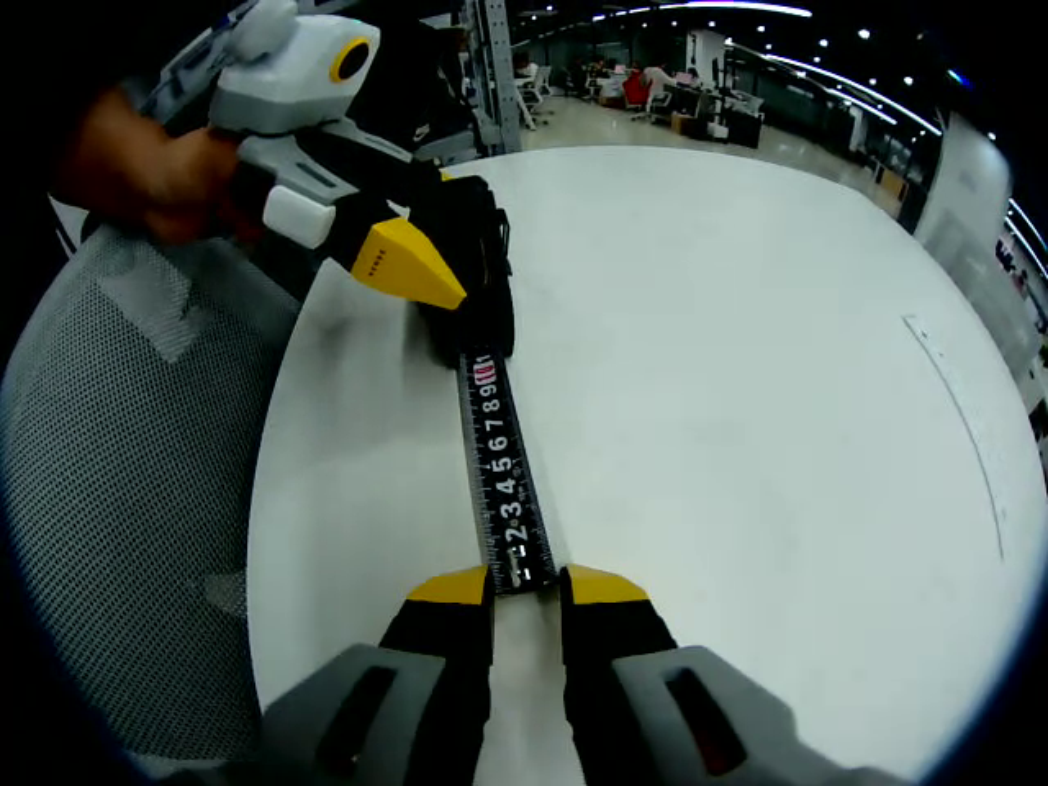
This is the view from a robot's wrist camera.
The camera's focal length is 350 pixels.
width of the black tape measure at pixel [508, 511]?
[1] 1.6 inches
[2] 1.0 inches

[2] 1.0 inches

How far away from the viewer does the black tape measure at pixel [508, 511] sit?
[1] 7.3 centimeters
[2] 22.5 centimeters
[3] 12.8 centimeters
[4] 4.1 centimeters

[3] 12.8 centimeters

